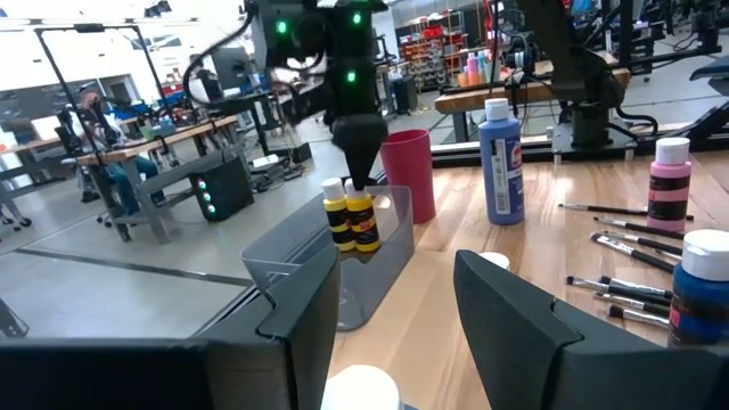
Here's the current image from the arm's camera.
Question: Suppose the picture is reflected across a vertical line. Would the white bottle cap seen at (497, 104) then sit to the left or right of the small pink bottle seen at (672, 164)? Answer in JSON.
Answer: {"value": "right"}

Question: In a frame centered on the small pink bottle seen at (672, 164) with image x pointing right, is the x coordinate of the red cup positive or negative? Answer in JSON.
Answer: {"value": "negative"}

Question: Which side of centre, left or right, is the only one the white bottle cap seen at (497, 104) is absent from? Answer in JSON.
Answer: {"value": "left"}

